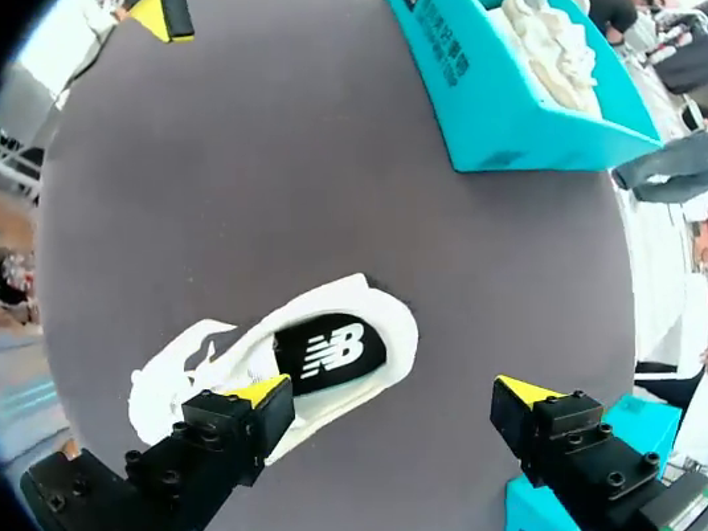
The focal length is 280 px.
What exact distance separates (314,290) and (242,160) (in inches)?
5.98

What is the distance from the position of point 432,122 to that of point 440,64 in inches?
2.84

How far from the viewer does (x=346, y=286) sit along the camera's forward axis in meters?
0.244

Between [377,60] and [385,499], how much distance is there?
0.531m

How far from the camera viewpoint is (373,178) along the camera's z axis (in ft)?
0.877

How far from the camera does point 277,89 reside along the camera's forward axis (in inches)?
10.49

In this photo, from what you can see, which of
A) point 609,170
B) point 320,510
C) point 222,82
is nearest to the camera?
point 320,510

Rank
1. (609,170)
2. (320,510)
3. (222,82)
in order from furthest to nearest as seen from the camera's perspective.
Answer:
(609,170) > (222,82) > (320,510)

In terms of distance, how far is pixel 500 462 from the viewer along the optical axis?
25.3 centimetres

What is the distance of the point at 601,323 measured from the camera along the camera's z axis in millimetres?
284

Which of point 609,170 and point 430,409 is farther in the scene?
point 609,170

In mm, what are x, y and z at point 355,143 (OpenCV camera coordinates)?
(-2, -125, 269)

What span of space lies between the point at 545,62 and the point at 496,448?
20.79 inches

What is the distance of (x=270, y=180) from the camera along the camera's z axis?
0.845 ft

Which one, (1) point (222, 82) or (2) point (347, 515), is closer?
(2) point (347, 515)

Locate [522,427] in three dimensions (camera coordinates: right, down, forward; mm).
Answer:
(54, 53, 68)

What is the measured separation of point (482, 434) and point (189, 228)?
1.280ft

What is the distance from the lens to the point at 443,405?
0.254 m

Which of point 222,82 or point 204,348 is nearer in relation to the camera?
point 204,348

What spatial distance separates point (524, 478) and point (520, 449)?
335 mm

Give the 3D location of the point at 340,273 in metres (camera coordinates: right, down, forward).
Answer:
(-0.012, 0.007, 0.257)

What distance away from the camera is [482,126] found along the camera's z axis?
8.19 inches

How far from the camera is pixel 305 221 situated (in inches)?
10.14
